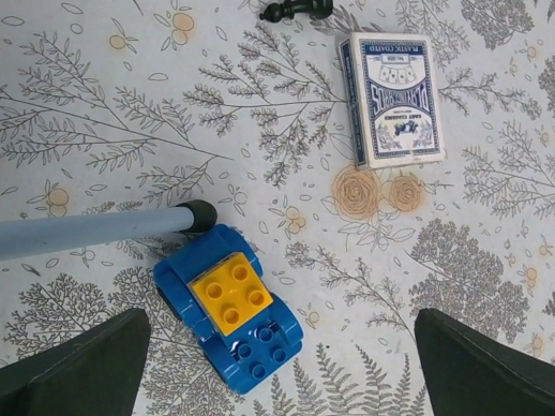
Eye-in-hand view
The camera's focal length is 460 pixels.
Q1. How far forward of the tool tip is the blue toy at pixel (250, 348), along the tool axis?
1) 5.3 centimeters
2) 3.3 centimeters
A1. 1

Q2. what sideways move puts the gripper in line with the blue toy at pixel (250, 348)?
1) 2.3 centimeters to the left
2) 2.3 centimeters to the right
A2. 1

